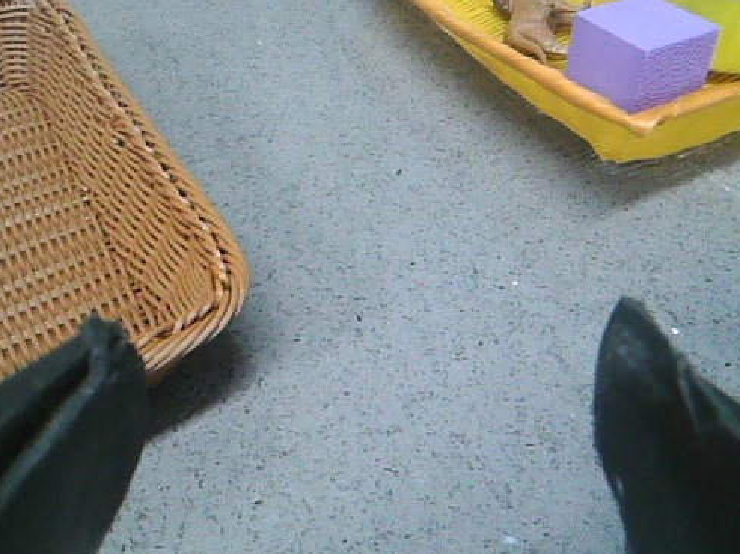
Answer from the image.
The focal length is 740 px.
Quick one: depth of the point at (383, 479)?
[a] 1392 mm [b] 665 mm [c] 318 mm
[c] 318 mm
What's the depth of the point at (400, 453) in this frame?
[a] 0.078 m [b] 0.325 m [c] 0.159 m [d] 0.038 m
[b] 0.325 m
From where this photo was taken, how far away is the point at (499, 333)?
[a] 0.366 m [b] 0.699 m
[a] 0.366 m
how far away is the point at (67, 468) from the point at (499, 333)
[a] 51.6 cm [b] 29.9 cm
[b] 29.9 cm
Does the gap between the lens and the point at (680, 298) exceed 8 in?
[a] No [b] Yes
[b] Yes
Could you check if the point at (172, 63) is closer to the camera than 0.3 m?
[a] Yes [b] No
[b] No
